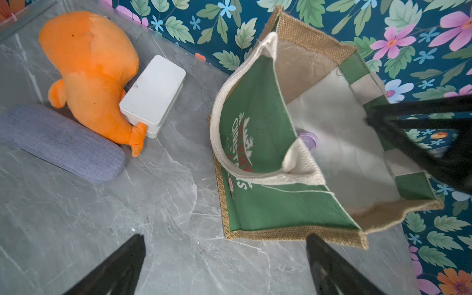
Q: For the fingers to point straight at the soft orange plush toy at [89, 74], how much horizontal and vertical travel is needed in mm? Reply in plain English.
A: That's 210 millimeters left and 69 millimeters up.
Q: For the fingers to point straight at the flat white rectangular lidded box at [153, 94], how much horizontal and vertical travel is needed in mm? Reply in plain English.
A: That's 134 millimeters left and 35 millimeters up.
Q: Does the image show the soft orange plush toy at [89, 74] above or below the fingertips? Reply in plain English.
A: In the image, the soft orange plush toy at [89, 74] is above the fingertips.
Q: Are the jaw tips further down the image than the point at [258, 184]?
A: Yes.
